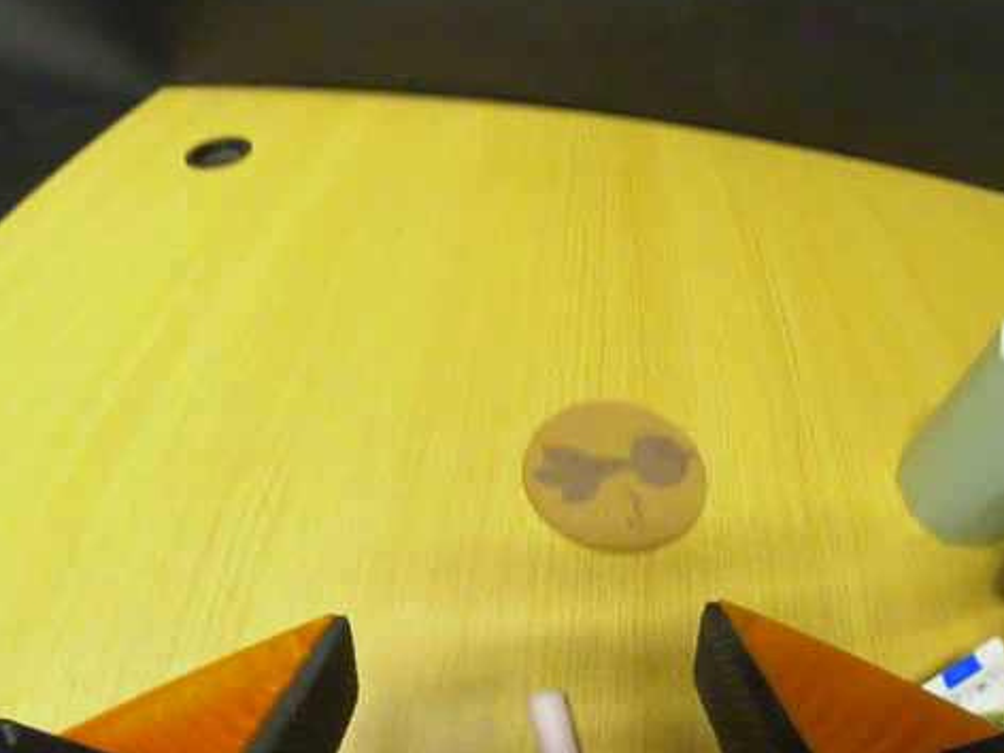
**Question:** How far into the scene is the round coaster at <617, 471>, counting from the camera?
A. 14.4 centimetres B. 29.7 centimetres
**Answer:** B

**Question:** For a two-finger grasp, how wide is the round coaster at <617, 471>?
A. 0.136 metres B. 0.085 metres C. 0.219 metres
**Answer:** B

